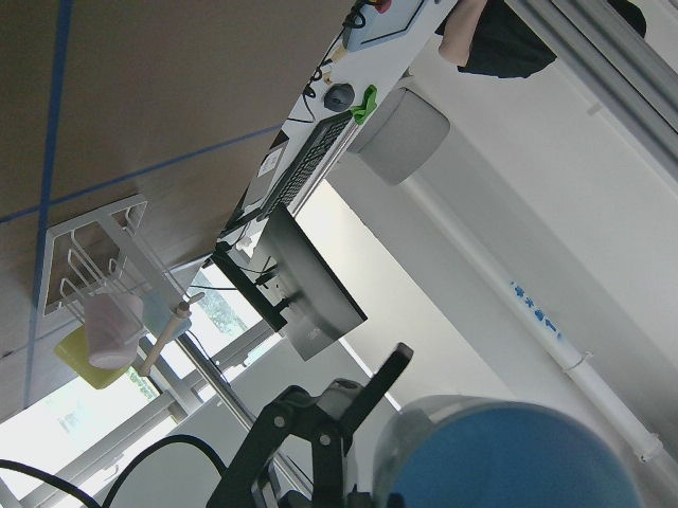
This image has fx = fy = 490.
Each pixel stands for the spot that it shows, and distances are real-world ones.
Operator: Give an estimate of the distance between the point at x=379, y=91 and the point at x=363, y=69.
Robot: 0.22m
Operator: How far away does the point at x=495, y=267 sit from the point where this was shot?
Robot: 2.52m
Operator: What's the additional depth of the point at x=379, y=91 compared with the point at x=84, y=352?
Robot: 0.71m
